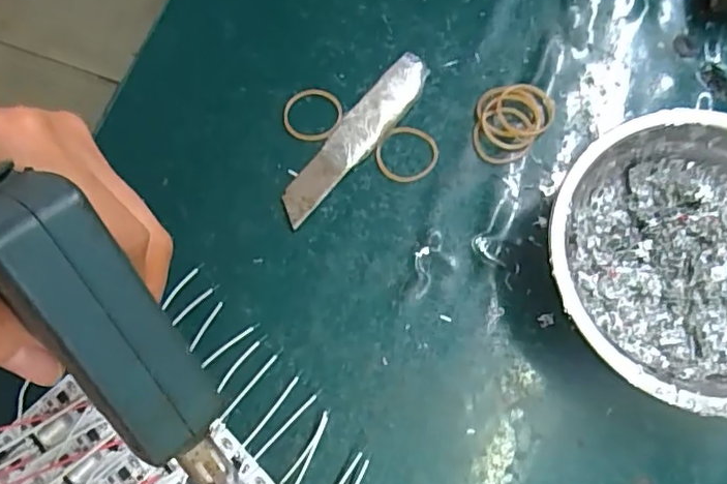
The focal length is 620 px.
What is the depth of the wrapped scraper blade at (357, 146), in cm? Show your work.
Edges: (423, 62), (284, 211)
True size ≈ 10.2 cm
Apparent size = √((423 - 284)² + (211 - 62)²) = 204 px
Depth = focal length × true size / apparent size = 620 × 10.2 / 204 = 31.0 cm
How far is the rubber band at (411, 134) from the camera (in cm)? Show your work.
Edges: (374, 154), (439, 154)
True size ≈ 3.2 cm
Apparent size = 439 - 374 = 65 px
Depth = focal length × true size / apparent size = 620 × 3.2 / 65 = 30.5 cm
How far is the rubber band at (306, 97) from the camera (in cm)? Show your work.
Edges: (281, 115), (343, 115)
True size ≈ 3.2 cm
Apparent size = 343 - 281 = 62 px
Depth = focal length × true size / apparent size = 620 × 3.2 / 62 = 32.0 cm
